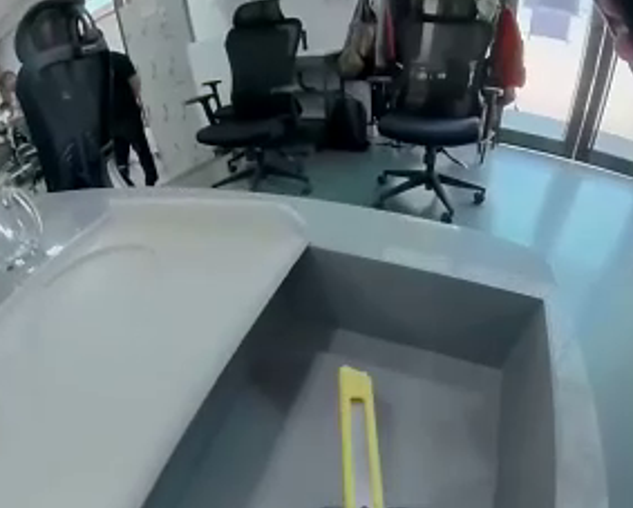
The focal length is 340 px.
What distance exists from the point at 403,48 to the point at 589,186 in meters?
1.672

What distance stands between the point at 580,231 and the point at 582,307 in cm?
71.5

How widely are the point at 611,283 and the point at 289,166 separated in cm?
198.5

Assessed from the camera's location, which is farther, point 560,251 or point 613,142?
point 613,142

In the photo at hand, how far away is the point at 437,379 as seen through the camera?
16.0cm

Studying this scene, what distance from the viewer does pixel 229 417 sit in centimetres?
15.2

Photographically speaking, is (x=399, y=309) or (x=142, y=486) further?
(x=399, y=309)

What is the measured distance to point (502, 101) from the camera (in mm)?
2367

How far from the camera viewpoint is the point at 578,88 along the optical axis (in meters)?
2.341

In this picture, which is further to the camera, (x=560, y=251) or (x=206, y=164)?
(x=206, y=164)

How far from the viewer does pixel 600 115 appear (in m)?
2.333

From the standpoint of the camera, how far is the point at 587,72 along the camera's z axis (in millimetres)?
2257

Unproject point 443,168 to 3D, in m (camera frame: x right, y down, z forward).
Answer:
(0.882, -0.633, 2.360)

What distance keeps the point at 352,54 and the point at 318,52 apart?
34.9 cm

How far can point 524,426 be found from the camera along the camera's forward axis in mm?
107

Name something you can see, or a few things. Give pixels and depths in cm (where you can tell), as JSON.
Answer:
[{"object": "yellow knife", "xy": [356, 450]}, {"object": "box", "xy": [522, 428], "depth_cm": 10.8}]

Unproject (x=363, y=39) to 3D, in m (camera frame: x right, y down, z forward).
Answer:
(0.319, -1.682, 2.555)

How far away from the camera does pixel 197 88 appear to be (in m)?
3.167
